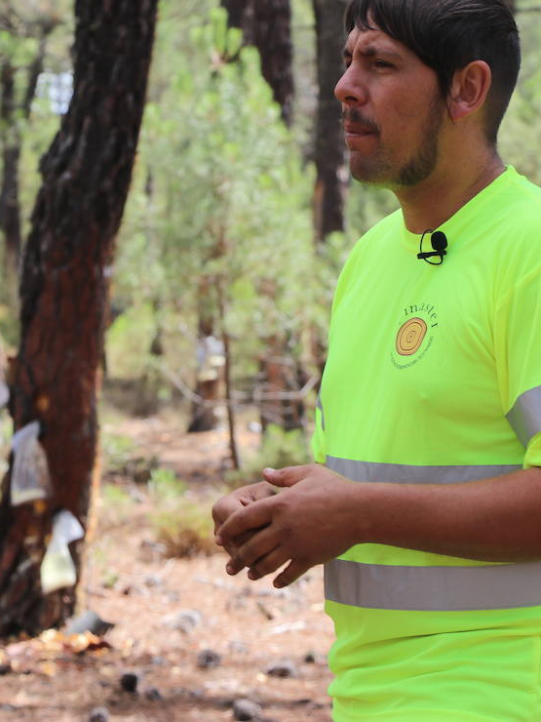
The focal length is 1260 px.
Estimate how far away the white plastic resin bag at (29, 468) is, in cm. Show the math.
Opposite edges: (30, 422), (30, 502)
Physical size ≈ 34.4 cm
Apparent size = 502 − 422 = 80 px
Distance from the camera = focal length × physical size / apparent size = 1260 × 34.4 / 80 = 541.8 cm
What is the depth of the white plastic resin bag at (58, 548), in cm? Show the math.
Opposite edges: (67, 509), (53, 592)
Physical size ≈ 36.6 cm
Apparent size = √((67 − 53)² + (592 − 509)²) = 84 px
Distance from the camera = focal length × physical size / apparent size = 1260 × 36.6 / 84 = 549.0 cm
